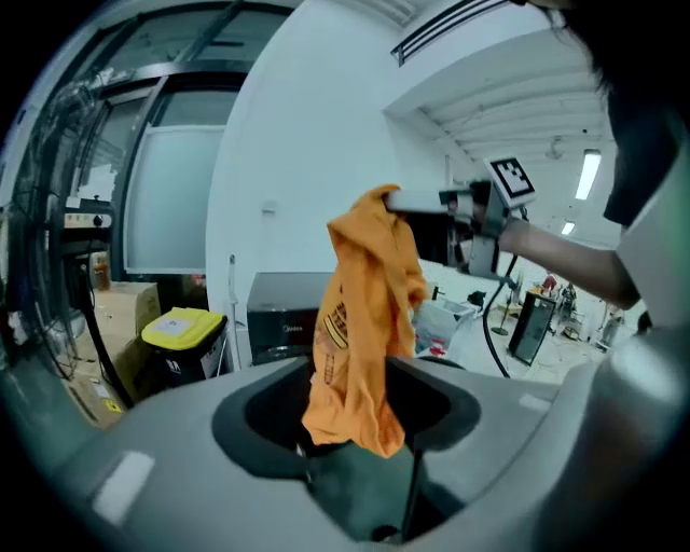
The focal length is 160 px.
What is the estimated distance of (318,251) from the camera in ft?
3.669

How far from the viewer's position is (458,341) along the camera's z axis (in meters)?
1.486

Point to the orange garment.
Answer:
(361,323)

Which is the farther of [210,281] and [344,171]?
[344,171]

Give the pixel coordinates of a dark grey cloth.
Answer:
[361,492]

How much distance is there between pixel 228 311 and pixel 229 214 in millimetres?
602

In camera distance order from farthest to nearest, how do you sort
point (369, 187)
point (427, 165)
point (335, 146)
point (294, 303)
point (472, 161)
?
point (472, 161)
point (427, 165)
point (369, 187)
point (335, 146)
point (294, 303)

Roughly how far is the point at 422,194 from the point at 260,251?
39.45 inches

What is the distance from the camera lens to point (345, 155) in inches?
41.02

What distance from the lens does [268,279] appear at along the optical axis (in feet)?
2.083

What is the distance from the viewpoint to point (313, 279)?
2.304 feet

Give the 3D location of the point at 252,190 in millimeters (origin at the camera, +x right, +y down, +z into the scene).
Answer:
(-568, -535, 833)

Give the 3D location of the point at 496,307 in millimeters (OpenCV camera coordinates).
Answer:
(4300, 844, 3657)

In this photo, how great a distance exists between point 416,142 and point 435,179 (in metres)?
0.457

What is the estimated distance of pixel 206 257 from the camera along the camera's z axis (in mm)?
783

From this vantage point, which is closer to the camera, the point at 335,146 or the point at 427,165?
the point at 335,146

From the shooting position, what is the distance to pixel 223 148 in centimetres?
67.5

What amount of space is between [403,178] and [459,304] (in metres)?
1.518

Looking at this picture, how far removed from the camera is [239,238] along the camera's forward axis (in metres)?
0.863
